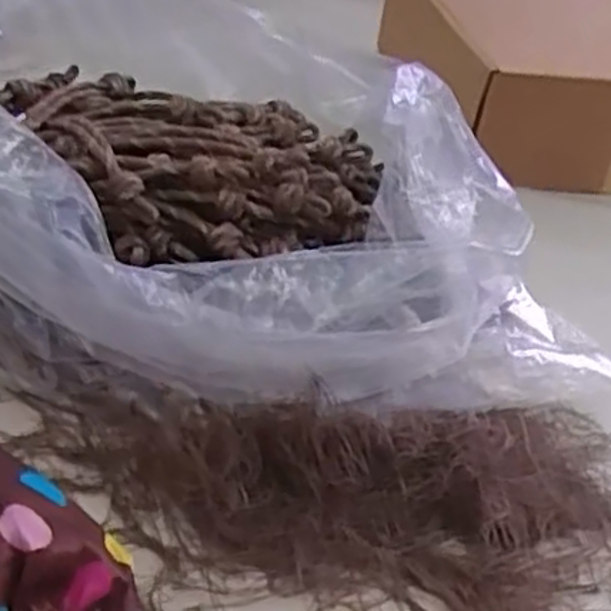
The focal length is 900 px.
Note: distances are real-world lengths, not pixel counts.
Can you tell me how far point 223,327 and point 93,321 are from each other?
2.15 inches

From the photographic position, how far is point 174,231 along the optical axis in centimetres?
45.1

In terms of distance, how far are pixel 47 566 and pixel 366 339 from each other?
179 millimetres

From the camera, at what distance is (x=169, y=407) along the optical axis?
409 millimetres

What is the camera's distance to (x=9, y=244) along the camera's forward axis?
0.379 metres

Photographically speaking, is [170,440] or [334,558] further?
[170,440]

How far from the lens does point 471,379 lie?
1.480 ft

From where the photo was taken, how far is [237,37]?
60.7 cm

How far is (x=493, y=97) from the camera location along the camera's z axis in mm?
635

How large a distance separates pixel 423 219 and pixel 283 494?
15.7cm

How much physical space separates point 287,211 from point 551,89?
277 millimetres

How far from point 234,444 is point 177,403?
0.047 metres

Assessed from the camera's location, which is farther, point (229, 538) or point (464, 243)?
point (464, 243)

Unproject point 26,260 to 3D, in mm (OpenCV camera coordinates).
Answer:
(-117, -19, 376)

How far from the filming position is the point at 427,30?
2.959 feet

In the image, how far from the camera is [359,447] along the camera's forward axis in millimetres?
391

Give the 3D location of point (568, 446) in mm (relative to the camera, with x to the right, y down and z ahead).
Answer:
(128, 68, 440)

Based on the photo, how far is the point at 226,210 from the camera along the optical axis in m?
0.441

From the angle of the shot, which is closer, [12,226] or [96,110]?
[12,226]

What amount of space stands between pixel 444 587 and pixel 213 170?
21.9 cm

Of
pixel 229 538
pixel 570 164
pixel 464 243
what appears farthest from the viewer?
pixel 570 164

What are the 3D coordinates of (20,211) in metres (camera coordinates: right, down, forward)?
(-0.117, -0.038, 0.368)

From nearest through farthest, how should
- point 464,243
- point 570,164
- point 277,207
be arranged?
point 464,243, point 277,207, point 570,164
